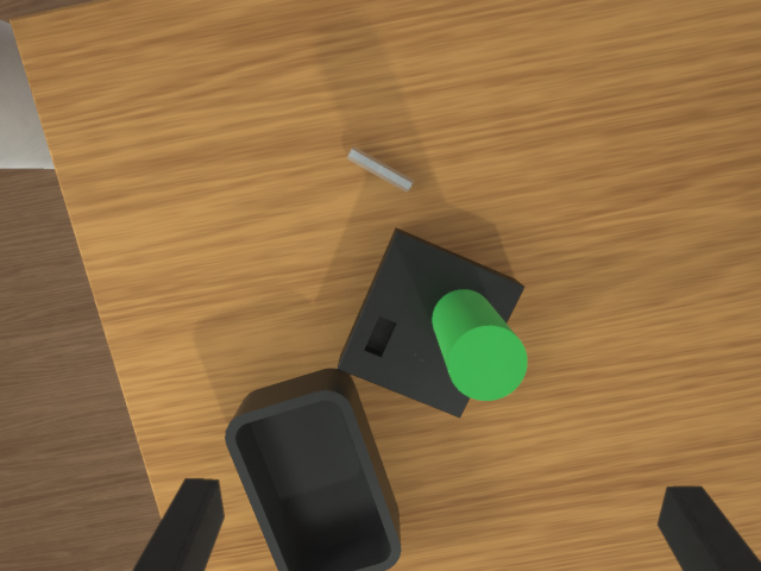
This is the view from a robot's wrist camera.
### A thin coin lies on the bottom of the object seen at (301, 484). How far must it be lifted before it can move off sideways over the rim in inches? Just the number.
1

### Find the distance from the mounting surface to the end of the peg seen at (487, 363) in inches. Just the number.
2

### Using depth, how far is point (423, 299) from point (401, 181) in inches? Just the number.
2

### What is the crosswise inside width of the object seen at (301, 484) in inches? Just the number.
2

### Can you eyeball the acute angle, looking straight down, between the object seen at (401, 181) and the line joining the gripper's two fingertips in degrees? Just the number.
29

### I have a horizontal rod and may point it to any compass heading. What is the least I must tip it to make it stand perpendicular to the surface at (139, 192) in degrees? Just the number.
90

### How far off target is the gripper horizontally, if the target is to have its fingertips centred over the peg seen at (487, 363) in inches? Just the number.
1

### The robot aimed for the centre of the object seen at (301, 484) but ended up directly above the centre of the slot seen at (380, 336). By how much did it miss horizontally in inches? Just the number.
3

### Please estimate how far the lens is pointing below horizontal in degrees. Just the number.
78

